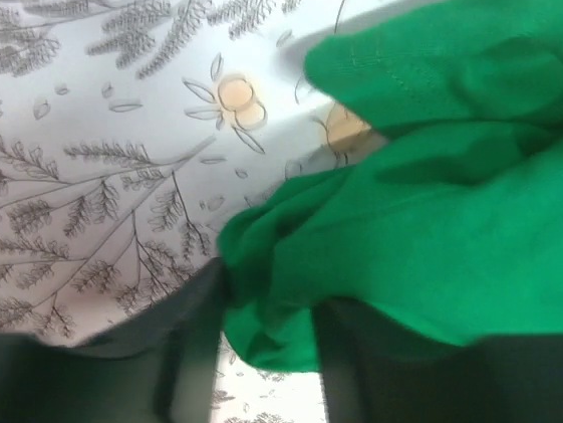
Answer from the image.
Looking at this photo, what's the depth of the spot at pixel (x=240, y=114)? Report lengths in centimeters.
That's 12.3 cm.

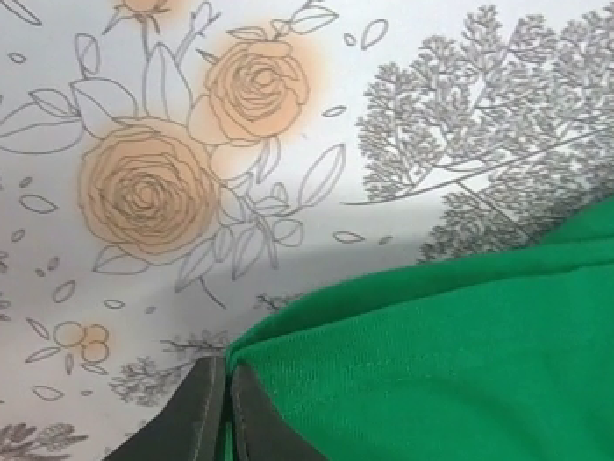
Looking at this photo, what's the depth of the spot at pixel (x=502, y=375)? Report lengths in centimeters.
That's 21.5 cm.

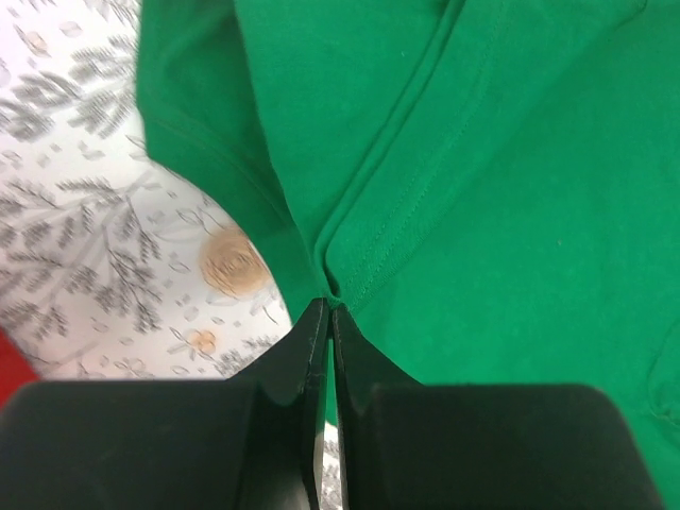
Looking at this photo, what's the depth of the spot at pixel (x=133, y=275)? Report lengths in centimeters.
That's 22.3 cm.

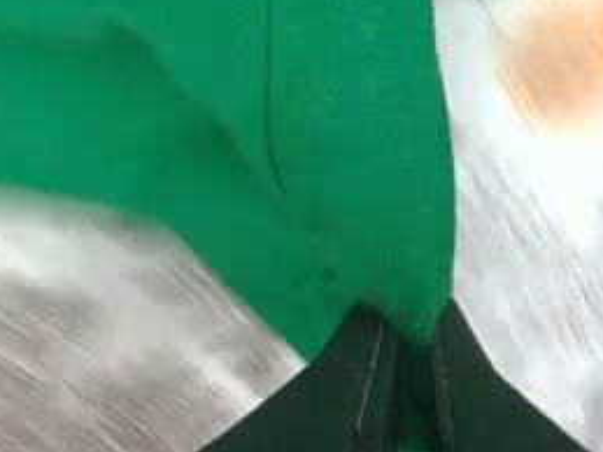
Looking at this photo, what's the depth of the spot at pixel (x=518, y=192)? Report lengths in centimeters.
That's 26.5 cm.

